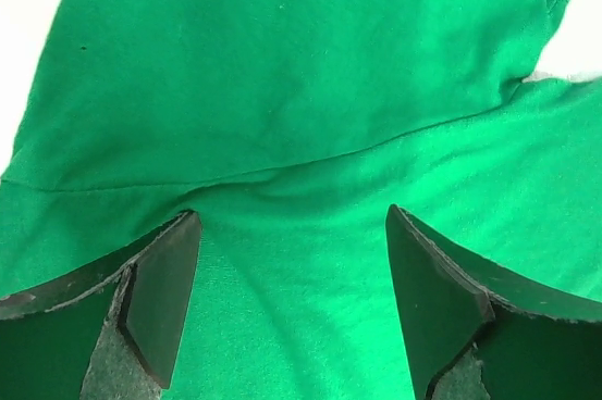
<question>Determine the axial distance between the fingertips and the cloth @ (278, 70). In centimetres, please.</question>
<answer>approx. 4 cm</answer>
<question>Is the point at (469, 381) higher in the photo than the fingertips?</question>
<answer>no</answer>
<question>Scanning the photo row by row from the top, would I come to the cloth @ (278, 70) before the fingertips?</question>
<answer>yes</answer>
